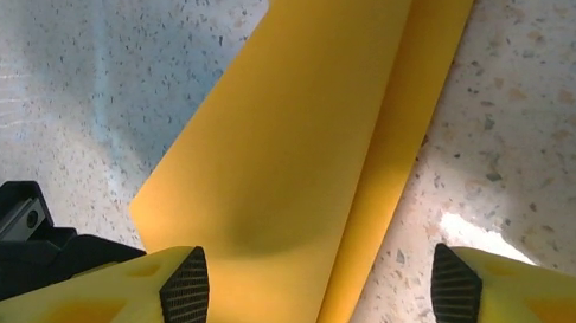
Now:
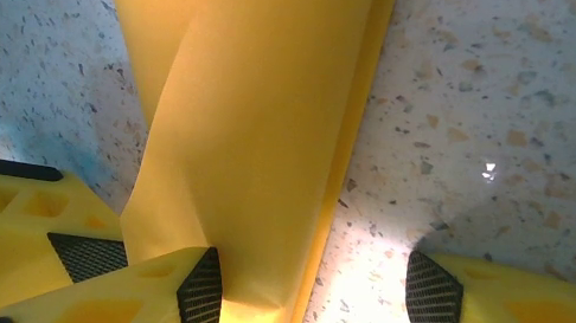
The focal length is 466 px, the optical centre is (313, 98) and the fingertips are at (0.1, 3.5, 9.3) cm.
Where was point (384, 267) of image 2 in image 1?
[441, 218]
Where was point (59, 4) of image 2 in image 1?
out of view
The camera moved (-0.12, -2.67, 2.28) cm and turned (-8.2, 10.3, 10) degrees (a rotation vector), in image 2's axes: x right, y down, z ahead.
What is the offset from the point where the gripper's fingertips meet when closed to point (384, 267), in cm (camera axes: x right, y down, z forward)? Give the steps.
Same point in image 1: (441, 218)
Lens distortion: small
With the camera's turn undone = (441, 218) rotated by (8.2, -10.3, -10) degrees = (365, 131)
Shift in y = 131 - 267 = -136 px
Pixels from centre = 131 - 98 = 33 px
Depth = (focal length · move down - pixels from centre · move ahead) / shift = (466 · (-2.67) - 33 · 2.28) / (-136) = (-1244.22 - 75.24) / (-136) = -1319.46 / (-136) = 9.7 cm
Right of the camera = (x - centre x) · depth / focal length = (384 - 313) · 9.7 / 466 = 1.5 cm
Down from the camera = (y - centre y) · depth / focal length = (267 - 98) · 9.7 / 466 = 3.5 cm
From the fingertips = (right, down, depth) - fingertips = (1.5, 3.5, 9.7) - (0.1, 3.5, 9.3) = (1.4, 0.0, 0.4) cm
Between the fingers? yes
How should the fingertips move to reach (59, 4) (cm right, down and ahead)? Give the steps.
Same point in image 1: out of view, so can't triangulate
Depth ≈ 12.4 cm
Right of the camera = (x - centre x) · depth / focal length = (59 - 313) · 12.4 / 466 = -6.8 cm
Down from the camera = (y - centre y) · depth / focal length = (4 - 98) · 12.4 / 466 = -2.5 cm
From the fingertips = (right, down, depth) - fingertips = (-6.8, -2.5, 12.4) - (0.1, 3.5, 9.3) = (-6.9, -6.0, 3.1) cm
Between the fingers? no
